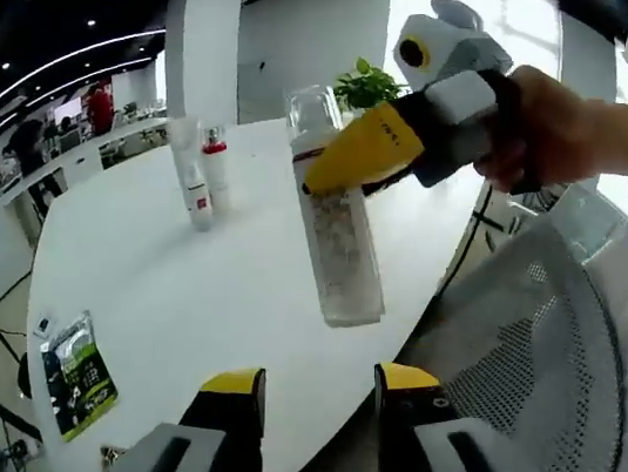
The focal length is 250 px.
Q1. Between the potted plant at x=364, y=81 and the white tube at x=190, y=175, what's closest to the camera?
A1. The white tube.

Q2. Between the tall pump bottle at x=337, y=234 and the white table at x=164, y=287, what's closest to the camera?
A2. The tall pump bottle.

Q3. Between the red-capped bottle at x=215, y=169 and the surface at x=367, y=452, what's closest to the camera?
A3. The surface at x=367, y=452.

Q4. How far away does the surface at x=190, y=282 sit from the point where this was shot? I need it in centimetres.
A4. Approx. 29.0 cm.

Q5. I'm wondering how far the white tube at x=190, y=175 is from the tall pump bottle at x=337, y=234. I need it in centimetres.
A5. Approx. 31.9 cm.

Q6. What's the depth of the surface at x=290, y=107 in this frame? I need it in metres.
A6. Approx. 0.117 m.

